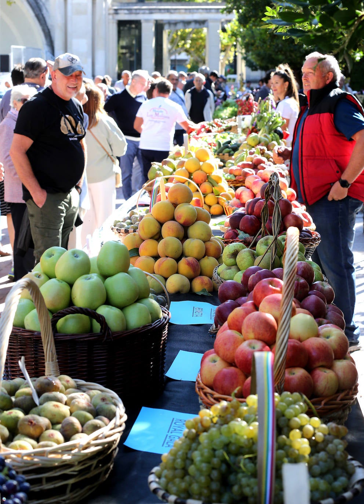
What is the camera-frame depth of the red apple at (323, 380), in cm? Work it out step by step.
Edges: (323, 367), (323, 397)
Physical size across the view ≈ 7.7 cm
Apparent size = 397 - 367 = 30 px
Focal length ≈ 520 px
Distance from the camera = focal length × physical size / apparent size = 520 × 7.7 / 30 = 133.5 cm
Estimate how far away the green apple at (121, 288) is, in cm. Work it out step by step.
Edges: (114, 275), (127, 306)
Physical size across the view ≈ 11.2 cm
Apparent size = √((127 - 114)² + (306 - 275)²) = 34 px
Distance from the camera = focal length × physical size / apparent size = 520 × 11.2 / 34 = 171.3 cm
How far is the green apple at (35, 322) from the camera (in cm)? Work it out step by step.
Edges: (24, 317), (51, 317)
Physical size across the view ≈ 8.4 cm
Apparent size = 51 - 24 = 27 px
Distance from the camera = focal length × physical size / apparent size = 520 × 8.4 / 27 = 161.8 cm
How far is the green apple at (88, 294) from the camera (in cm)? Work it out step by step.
Edges: (92, 273), (92, 309)
Physical size across the view ≈ 11.5 cm
Apparent size = 309 - 273 = 36 px
Distance from the camera = focal length × physical size / apparent size = 520 × 11.5 / 36 = 166.1 cm
